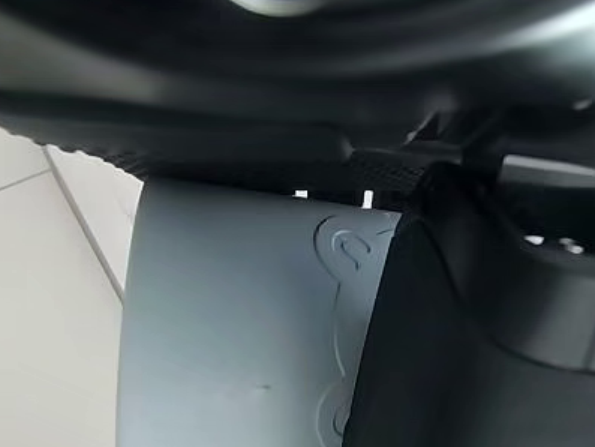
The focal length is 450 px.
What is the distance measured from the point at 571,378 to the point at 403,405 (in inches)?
0.93

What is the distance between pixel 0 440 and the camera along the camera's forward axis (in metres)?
0.41

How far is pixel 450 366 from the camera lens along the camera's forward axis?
2.32 inches

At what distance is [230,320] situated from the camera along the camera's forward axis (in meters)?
0.09

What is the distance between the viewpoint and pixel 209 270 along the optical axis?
0.285ft

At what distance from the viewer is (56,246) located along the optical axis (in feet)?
1.60

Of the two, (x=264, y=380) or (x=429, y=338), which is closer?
(x=429, y=338)

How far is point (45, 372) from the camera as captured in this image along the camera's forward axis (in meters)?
0.43

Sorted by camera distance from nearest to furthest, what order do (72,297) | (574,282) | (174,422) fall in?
1. (574,282)
2. (174,422)
3. (72,297)

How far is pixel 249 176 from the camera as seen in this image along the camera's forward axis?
0.09 meters

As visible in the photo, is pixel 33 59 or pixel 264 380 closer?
pixel 33 59

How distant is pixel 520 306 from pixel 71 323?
1.581ft

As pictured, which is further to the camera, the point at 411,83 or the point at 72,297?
the point at 72,297

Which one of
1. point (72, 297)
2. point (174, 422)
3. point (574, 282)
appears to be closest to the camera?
point (574, 282)

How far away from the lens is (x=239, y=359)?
0.08m

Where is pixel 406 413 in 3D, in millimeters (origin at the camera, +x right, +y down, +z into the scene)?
(16, 28, 64)

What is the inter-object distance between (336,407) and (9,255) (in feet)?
1.64

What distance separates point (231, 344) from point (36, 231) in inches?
19.21

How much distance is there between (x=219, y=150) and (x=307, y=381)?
0.05 metres

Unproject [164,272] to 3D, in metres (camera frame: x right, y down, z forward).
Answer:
(-0.024, 0.009, 0.085)

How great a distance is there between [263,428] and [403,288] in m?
0.04

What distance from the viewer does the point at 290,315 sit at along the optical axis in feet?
0.29

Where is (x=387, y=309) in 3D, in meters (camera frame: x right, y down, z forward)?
(0.014, 0.014, 0.071)
